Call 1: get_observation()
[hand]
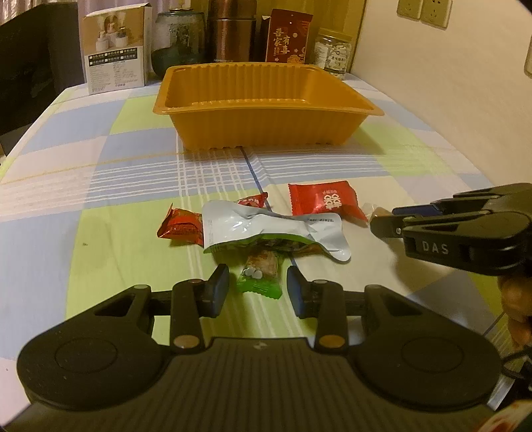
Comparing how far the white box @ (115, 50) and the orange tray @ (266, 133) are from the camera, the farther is the white box.
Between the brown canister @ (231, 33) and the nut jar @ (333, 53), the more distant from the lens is the nut jar.
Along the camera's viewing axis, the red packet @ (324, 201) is 0.206 m out.
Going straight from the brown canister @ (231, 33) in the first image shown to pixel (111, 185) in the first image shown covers 0.427 m.
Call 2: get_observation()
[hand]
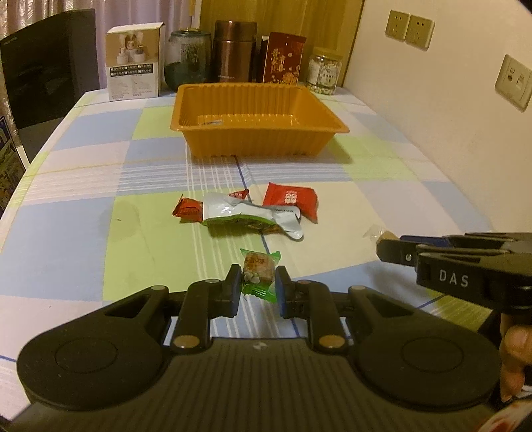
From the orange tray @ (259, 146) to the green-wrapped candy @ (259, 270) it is 0.257 m.
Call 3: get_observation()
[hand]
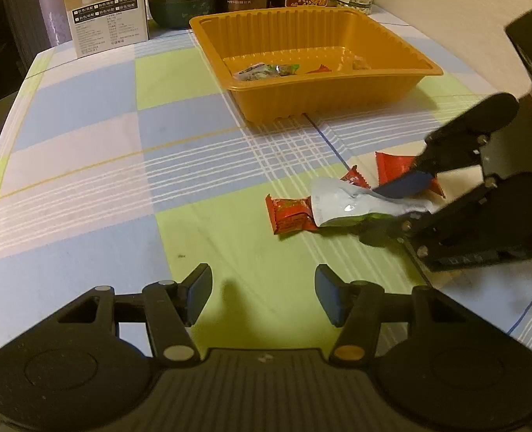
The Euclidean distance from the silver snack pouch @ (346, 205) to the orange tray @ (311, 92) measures 0.124 m.
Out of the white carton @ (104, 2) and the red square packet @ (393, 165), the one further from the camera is the white carton.
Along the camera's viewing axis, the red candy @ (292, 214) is 0.213 m out.
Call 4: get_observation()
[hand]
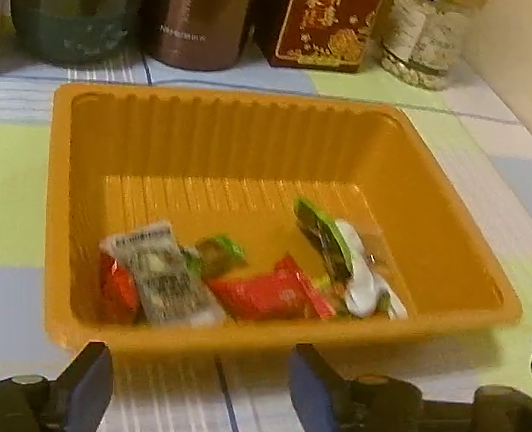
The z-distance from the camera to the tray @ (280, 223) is 0.416 m.
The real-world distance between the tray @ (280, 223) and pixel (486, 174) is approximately 0.261 m.
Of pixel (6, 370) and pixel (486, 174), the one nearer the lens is pixel (6, 370).
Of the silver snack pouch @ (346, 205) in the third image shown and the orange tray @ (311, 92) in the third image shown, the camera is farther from the orange tray.
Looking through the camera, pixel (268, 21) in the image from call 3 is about 0.351 m away.
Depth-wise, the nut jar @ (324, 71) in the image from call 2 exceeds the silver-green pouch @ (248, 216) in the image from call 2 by 0.365 m.
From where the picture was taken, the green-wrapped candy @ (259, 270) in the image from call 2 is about 0.155 m away.
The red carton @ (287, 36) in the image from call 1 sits 0.479 m from the camera.
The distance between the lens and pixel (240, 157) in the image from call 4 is 0.427 m.
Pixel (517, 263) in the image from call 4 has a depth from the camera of 0.463 m.
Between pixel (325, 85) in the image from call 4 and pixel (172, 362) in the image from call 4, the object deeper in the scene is pixel (325, 85) in the image from call 4.
